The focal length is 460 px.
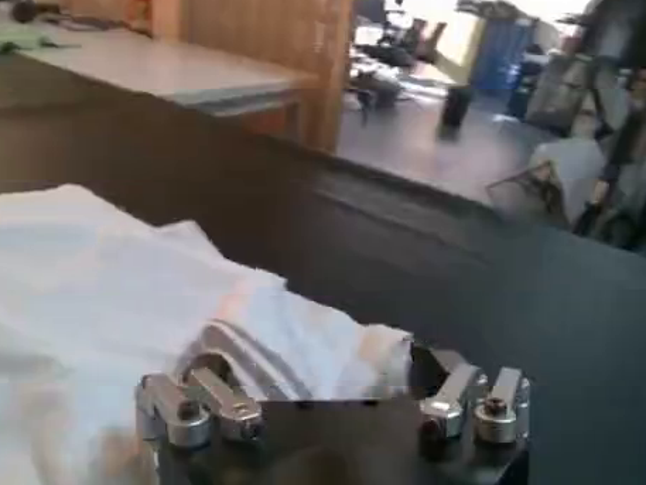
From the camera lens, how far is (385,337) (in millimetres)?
248

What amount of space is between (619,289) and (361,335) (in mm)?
266

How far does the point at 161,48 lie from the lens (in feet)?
3.848

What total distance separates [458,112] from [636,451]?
213.78 inches

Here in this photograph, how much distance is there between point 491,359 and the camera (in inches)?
11.00

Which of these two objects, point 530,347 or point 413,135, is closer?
point 530,347

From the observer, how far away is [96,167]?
430 mm

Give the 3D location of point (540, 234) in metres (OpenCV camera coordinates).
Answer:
(0.216, -0.008, 0.466)

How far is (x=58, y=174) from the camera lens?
0.403 m

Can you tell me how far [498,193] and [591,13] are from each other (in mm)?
1211

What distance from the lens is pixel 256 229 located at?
0.377 m

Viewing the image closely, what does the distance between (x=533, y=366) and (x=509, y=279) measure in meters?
0.107

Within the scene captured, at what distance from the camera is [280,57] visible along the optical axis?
4.485 ft

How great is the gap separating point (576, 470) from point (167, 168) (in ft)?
1.337

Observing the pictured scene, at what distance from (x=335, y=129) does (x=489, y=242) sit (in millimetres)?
702

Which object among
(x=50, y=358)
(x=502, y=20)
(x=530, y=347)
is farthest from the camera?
(x=502, y=20)

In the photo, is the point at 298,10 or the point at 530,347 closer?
the point at 530,347

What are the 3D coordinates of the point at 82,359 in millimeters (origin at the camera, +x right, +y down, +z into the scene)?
(-107, 52, 198)

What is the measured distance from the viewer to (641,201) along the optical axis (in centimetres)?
198.0

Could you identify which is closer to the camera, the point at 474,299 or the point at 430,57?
the point at 474,299

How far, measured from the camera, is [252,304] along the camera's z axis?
243 millimetres

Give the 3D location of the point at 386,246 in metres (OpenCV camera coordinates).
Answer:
(0.052, 0.004, 0.387)

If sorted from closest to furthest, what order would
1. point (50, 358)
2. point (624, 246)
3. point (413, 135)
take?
point (50, 358) < point (624, 246) < point (413, 135)
